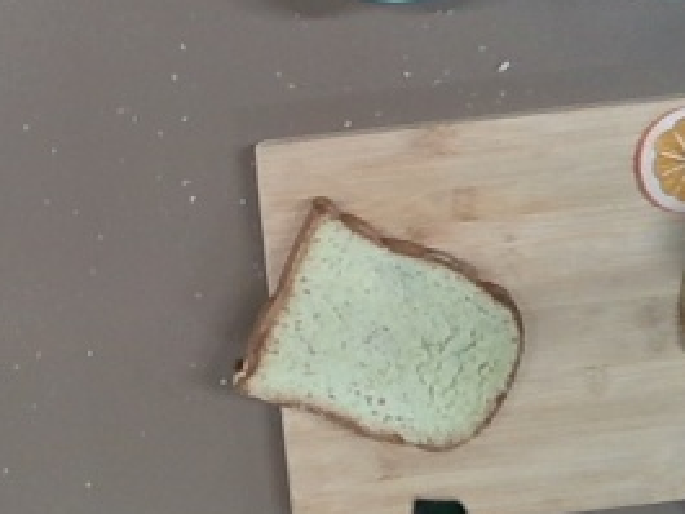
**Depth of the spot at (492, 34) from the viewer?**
0.553 m

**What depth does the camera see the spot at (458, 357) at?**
0.569 m

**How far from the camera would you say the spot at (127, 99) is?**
0.534 m

